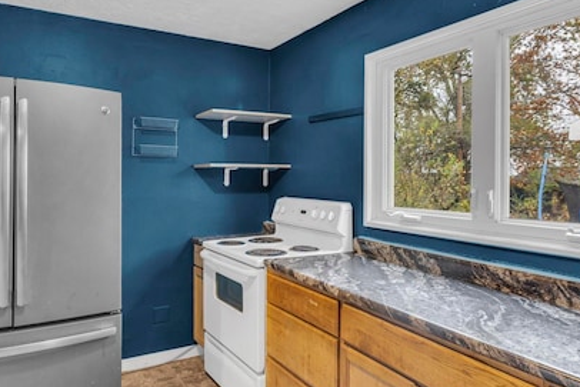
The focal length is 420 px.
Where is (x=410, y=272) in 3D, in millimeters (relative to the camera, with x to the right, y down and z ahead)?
(569, 373, 2066)

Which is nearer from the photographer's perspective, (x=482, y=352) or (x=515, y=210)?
(x=482, y=352)

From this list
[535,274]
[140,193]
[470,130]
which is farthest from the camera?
[140,193]

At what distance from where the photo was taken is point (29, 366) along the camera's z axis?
1.76 metres

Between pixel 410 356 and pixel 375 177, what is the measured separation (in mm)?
1235

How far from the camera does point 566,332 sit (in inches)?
51.0

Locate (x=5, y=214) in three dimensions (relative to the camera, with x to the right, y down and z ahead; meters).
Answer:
(-1.20, 0.09, 1.68)

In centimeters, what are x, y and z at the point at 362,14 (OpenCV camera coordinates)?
(42, -107, 251)

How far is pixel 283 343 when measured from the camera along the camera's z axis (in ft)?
6.79

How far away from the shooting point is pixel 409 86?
2.37 meters

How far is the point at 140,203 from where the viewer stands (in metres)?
2.89

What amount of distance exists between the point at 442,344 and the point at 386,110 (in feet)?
4.83

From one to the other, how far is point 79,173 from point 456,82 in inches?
73.4

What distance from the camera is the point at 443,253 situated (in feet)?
6.68

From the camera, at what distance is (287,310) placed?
2036 millimetres

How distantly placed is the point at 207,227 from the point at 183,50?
1346 mm

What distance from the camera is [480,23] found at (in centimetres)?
189

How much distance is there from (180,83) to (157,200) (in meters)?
0.88

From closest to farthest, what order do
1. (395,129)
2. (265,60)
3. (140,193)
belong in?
1. (395,129)
2. (140,193)
3. (265,60)

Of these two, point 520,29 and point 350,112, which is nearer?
point 520,29

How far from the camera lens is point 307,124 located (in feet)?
9.89

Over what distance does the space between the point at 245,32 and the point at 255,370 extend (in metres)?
2.26
